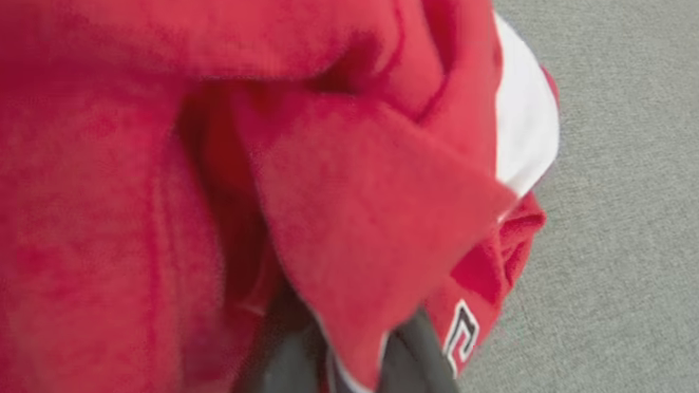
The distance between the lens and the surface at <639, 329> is 0.20 m.
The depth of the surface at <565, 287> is 0.19 m.
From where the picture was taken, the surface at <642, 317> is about 0.20 m away.
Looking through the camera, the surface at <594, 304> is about 0.19 m away.
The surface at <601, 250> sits 0.20 m from the camera.
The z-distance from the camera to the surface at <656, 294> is 0.21 m.
